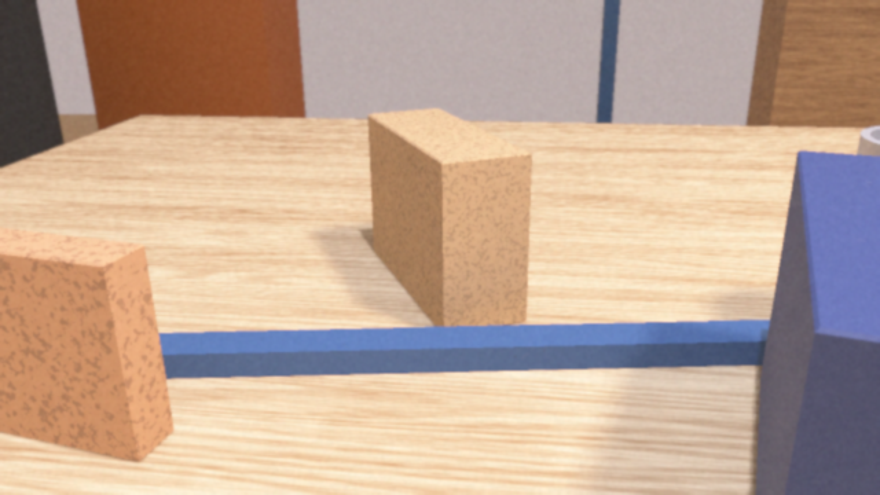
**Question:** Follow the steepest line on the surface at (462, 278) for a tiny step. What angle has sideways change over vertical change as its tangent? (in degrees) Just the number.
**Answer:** 0

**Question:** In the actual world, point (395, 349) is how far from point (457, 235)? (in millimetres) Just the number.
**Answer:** 55

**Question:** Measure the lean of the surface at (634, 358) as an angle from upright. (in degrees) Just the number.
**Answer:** 0

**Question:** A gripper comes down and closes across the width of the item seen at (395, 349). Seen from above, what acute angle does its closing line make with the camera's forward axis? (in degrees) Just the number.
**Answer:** 2

